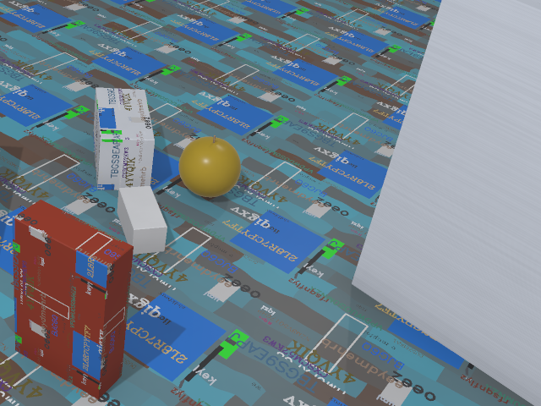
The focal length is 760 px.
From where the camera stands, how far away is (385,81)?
137.1 centimetres

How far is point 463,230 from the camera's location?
30.32 inches

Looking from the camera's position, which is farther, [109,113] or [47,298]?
[109,113]

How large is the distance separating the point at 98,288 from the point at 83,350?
83mm

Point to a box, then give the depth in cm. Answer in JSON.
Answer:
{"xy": [122, 139], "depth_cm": 92.1}

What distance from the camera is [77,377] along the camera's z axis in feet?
2.29

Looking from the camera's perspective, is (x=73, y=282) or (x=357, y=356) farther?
(x=357, y=356)

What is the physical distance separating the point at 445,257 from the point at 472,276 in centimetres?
3.3

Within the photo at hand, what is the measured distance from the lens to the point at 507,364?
794mm

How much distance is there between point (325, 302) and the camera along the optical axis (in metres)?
0.86

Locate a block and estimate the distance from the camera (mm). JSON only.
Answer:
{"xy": [141, 219], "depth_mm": 864}

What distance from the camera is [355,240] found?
0.97 m

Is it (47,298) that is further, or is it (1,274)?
(1,274)

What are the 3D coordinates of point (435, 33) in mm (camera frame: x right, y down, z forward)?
(154, -158, 713)

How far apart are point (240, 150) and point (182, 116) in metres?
0.12

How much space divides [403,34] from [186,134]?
666mm

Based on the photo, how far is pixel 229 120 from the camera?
3.801 feet

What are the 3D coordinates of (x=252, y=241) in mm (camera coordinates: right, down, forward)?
(-22, 47, 928)

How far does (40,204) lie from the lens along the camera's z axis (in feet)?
2.15
